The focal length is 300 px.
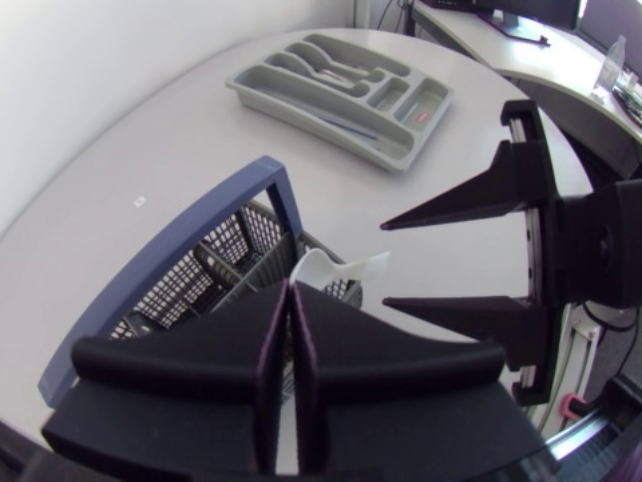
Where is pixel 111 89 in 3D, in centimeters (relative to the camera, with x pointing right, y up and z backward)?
(-44.5, 32.3, -47.6)

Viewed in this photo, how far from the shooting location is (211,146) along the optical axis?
18.59 inches

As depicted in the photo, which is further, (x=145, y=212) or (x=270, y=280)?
(x=145, y=212)

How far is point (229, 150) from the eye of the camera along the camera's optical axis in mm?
466

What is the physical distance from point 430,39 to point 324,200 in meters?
1.25

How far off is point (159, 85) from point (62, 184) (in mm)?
329

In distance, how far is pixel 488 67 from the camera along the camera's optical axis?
67.0cm

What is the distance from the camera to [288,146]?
46.8cm

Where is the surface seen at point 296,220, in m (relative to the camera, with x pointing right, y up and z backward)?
(-0.019, 0.016, -0.232)

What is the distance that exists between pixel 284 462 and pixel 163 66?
784mm

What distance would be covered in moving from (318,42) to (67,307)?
730 millimetres

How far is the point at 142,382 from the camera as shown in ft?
0.12

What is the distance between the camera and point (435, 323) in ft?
0.47

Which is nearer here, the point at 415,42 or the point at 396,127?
the point at 396,127

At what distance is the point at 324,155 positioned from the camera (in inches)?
18.05

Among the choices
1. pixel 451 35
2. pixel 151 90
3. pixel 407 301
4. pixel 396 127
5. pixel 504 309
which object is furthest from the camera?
pixel 451 35

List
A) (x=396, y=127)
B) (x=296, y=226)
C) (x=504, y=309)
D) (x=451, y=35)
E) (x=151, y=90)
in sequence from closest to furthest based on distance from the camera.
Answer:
(x=504, y=309) < (x=296, y=226) < (x=396, y=127) < (x=151, y=90) < (x=451, y=35)

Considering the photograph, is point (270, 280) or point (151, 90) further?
point (151, 90)

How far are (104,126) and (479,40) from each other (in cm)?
113.0

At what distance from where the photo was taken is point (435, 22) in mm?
839

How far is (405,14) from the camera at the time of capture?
104.1cm

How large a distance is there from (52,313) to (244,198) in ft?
1.36

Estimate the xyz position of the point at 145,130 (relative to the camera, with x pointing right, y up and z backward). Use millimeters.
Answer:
(-348, 218, -502)
